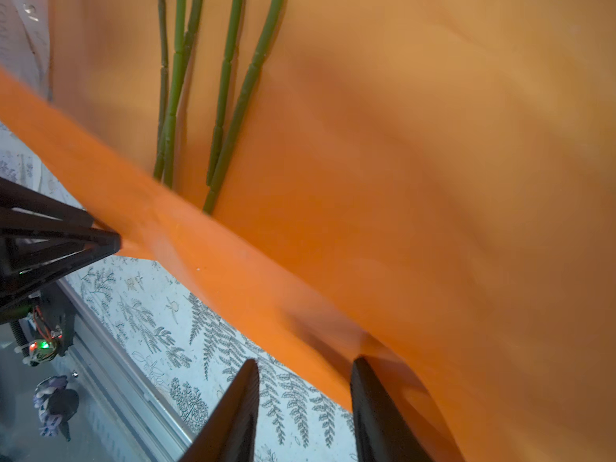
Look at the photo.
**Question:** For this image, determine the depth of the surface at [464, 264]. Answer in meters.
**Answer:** Around 0.110 meters.

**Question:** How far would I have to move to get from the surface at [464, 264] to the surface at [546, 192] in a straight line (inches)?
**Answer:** Around 1.4 inches.

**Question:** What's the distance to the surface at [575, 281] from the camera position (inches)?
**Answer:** Around 3.7 inches.

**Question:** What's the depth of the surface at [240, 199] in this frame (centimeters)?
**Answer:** Around 16.5 centimeters.

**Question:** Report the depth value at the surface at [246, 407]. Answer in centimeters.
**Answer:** Around 7.9 centimeters.

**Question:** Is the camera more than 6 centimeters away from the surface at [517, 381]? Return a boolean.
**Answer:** True

